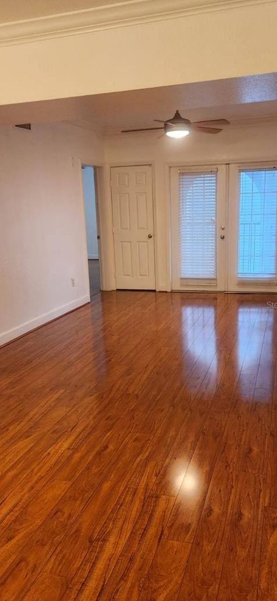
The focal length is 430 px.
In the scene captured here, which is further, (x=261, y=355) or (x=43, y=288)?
(x=43, y=288)

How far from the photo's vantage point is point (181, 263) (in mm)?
7075

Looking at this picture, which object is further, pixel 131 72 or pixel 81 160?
pixel 81 160

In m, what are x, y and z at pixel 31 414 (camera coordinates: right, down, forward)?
(-0.75, 0.80, 3.05)

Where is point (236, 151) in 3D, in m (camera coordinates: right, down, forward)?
(1.46, -2.20, 6.42)

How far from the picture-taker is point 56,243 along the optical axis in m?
5.64

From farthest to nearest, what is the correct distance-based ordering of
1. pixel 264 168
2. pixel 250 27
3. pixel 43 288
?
pixel 264 168 → pixel 43 288 → pixel 250 27

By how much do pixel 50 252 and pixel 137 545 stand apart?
4.18 m

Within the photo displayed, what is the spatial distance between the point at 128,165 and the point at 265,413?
5107 millimetres

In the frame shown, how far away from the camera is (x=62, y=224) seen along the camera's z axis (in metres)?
5.77

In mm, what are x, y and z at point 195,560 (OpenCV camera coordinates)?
(230, 1045, 1730)

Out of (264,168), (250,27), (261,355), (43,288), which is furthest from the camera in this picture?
(264,168)

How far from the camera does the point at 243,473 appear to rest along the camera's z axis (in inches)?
89.4

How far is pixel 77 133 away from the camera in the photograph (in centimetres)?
615

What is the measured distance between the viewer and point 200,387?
335 centimetres

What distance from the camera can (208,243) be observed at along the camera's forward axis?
6843 mm

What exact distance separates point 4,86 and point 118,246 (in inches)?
186

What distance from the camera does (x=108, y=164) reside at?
23.2ft

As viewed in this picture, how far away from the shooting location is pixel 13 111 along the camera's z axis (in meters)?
2.78

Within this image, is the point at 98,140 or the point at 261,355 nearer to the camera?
the point at 261,355

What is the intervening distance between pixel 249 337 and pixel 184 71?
2.87 meters

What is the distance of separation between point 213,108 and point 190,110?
274 mm

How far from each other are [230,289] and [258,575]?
5464 mm
